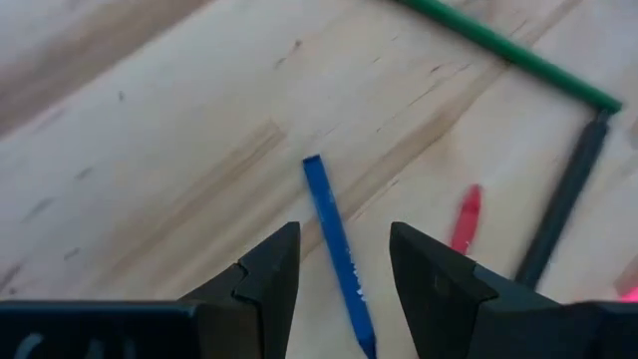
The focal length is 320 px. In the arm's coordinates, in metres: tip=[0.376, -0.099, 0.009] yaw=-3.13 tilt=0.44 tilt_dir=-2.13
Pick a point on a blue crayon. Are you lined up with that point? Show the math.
Blue crayon: at (337, 248)
Where the gripper would land: (332, 230)
Gap right in the image ≈ 0.002 m
Gap up in the image ≈ -0.008 m
Image right, in the arm's axes = (cos(yaw), sin(yaw)) = (cos(-3.13), sin(-3.13)) = (-1.000, -0.012)
Image up, in the arm's axes = (-sin(yaw), cos(yaw)) = (0.012, -1.000)
Move = gap right × image right + gap up × image up = 0.002 × (-1.000, -0.012) + (-0.008) × (0.012, -1.000) = (-0.002, 0.008) m
Target = tip + move = (0.376, -0.099) + (-0.002, 0.008) = (0.374, -0.091) m
Length of the move = √((-0.002)² + 0.008²) = 0.008 m
Lined up (within 0.02 m)? 0.008 < 0.02, so yes
